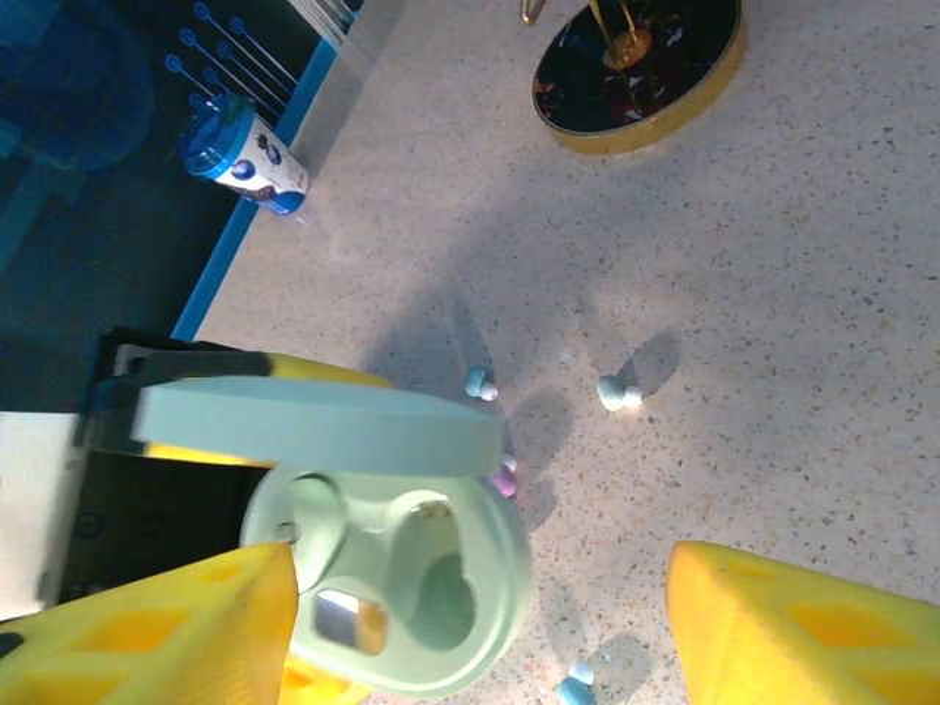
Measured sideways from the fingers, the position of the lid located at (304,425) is 2.1 cm left.
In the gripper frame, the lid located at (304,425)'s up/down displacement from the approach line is 3.4 cm up.
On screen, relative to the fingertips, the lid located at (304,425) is higher.
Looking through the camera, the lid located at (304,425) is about 6.9 cm away.
